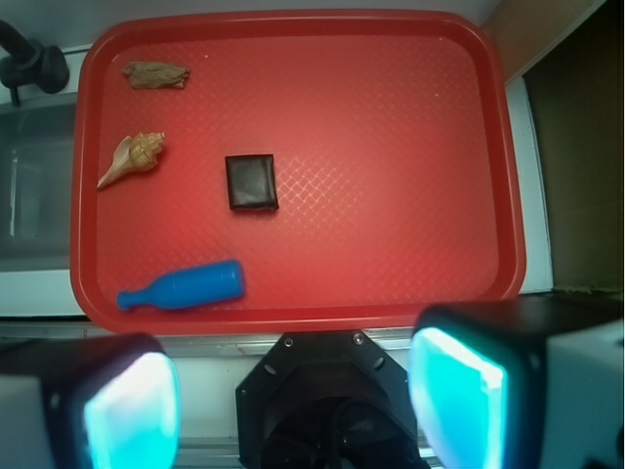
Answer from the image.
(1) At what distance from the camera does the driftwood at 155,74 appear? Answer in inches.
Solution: About 12 inches.
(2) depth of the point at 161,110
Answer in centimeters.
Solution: The depth is 31 centimeters.
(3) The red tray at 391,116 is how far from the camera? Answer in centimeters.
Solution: About 31 centimeters.
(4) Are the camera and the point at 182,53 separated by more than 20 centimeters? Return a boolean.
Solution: True
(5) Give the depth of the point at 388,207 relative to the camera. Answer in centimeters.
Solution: The camera is 30 centimeters from the point at 388,207.
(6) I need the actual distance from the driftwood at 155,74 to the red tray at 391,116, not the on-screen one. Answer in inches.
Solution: It's about 9 inches.
